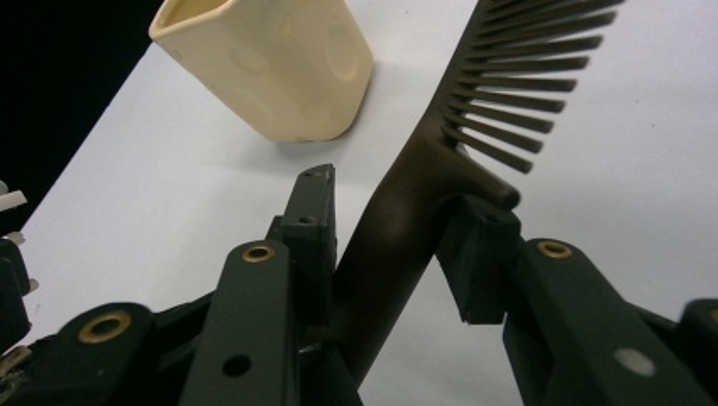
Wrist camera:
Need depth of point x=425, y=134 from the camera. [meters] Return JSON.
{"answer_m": 0.091}
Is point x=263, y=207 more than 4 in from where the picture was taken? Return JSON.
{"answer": true}
